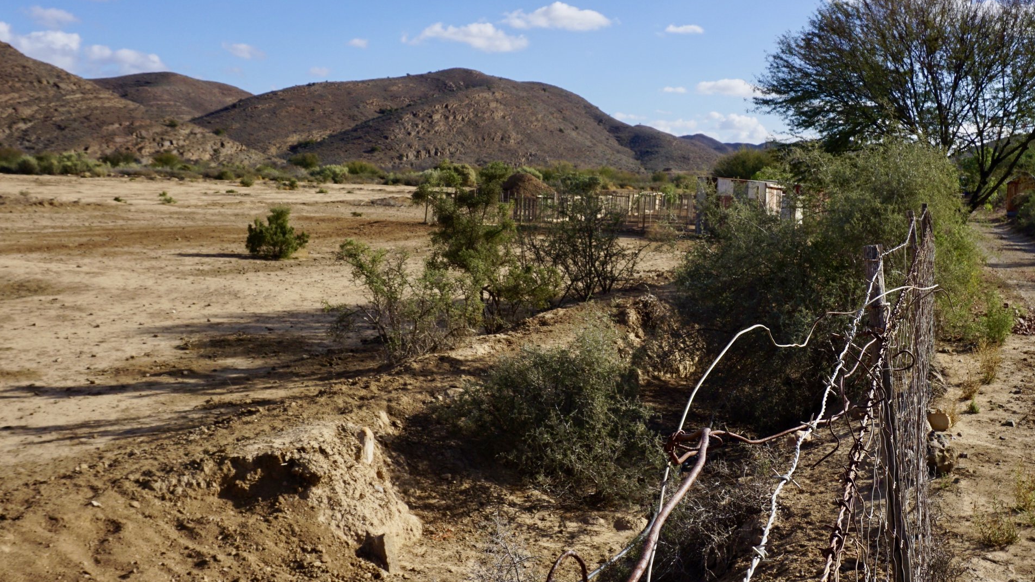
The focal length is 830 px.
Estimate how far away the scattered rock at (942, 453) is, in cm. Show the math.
Edge pixels: (939, 431), (939, 476)
Physical size ≈ 36.2 cm
Size in the image = 476 - 431 = 45 px
Depth = focal length * physical size / size in the image = 830 * 36.2 / 45 = 667.7 cm
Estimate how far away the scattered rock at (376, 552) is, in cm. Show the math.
Edge pixels: (358, 551), (398, 551)
Physical size ≈ 29.2 cm
Size in the image = 398 - 358 = 40 px
Depth = focal length * physical size / size in the image = 830 * 29.2 / 40 = 605.9 cm
